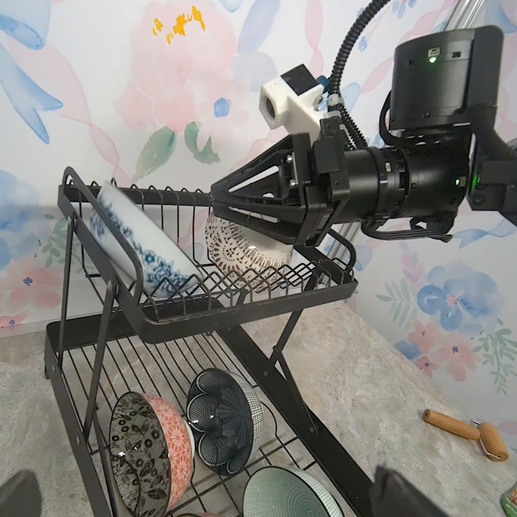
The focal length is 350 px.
How much space is there between your fingertips and the blue floral bowl near (169, 270)? I need it in cm. Round it.
Answer:
19 centimeters
